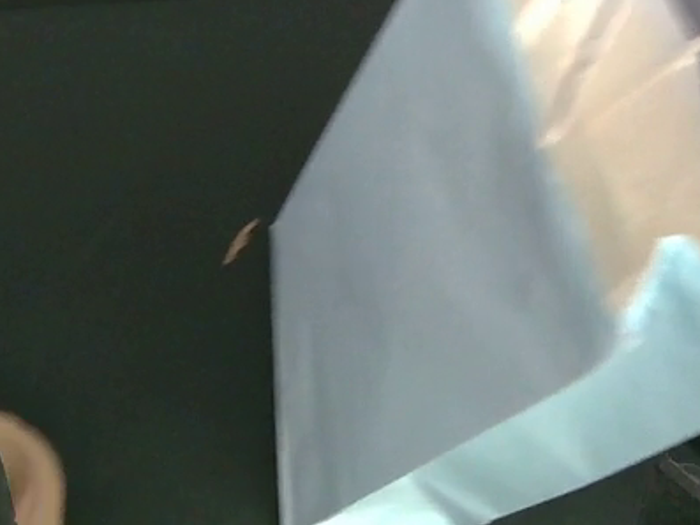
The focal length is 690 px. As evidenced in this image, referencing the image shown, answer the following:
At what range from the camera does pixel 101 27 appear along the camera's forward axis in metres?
0.533

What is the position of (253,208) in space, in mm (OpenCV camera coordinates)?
(-69, -38, 492)

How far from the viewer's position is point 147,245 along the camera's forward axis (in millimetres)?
454

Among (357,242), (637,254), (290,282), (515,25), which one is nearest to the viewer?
(637,254)

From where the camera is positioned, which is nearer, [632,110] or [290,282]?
[632,110]

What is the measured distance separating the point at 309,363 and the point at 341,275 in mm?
60

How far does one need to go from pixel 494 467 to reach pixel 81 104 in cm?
37.4

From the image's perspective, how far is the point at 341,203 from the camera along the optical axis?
36.9 centimetres

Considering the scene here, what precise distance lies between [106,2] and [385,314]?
0.396 meters

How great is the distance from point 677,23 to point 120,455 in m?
0.349

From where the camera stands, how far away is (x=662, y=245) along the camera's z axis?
0.689ft

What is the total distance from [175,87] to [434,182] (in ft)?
1.034

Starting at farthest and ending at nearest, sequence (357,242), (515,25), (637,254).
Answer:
1. (357,242)
2. (515,25)
3. (637,254)

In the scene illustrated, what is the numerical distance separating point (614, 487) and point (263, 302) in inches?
10.49

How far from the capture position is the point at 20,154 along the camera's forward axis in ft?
1.506

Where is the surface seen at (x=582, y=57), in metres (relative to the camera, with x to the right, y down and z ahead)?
(0.081, -0.071, 0.242)

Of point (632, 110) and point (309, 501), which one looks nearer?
point (632, 110)

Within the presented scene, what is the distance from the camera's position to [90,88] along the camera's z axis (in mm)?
502

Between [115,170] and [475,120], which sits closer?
[475,120]

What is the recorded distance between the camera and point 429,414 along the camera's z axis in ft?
0.874

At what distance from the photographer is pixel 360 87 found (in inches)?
14.12

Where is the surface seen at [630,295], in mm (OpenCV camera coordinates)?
(79, 9, 197)

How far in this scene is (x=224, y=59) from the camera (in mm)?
555
